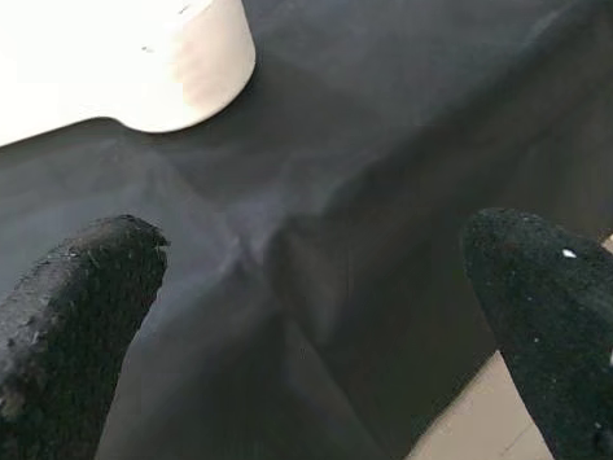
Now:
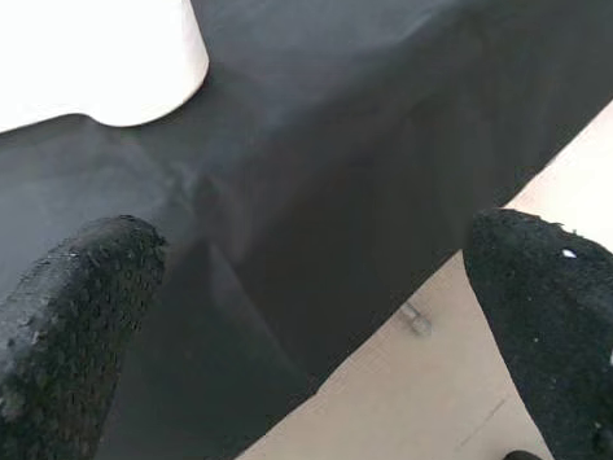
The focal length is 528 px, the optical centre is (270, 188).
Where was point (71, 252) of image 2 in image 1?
on the gripper
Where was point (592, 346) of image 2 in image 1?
on the gripper
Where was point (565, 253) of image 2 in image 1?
on the gripper
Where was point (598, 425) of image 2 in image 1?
on the gripper
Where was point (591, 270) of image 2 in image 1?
on the gripper
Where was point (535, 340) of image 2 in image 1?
on the gripper
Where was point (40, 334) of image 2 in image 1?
on the gripper
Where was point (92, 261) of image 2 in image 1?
on the gripper
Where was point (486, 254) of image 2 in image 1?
on the gripper
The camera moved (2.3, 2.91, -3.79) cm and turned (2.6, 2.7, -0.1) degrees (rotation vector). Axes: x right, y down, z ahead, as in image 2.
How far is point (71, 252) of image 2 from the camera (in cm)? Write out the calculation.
In image 1: it moves with the camera, so can't triangulate
Estimated depth ≈ 8.1 cm
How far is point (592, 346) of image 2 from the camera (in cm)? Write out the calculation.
In image 1: it moves with the camera, so can't triangulate
Estimated depth ≈ 6.7 cm
